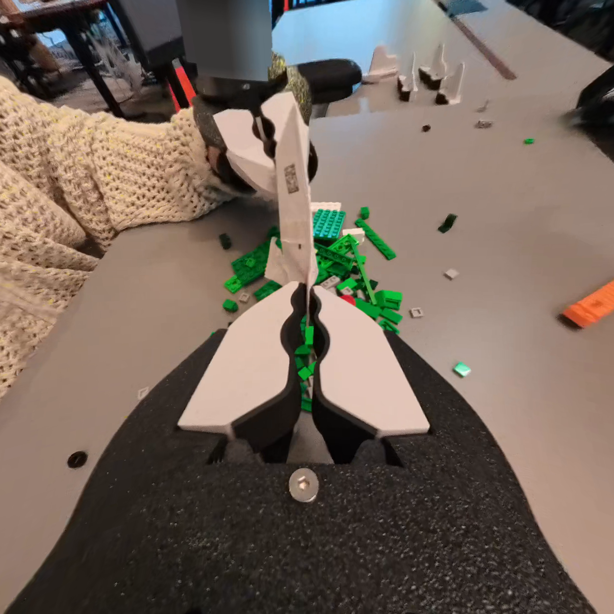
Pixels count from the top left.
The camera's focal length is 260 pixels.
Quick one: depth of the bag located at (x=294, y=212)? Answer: ~13.1cm
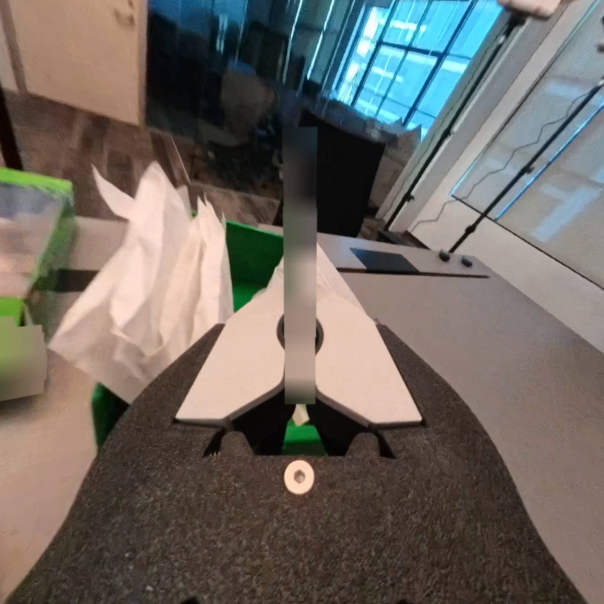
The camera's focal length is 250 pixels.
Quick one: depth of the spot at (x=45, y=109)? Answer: ~219.5cm
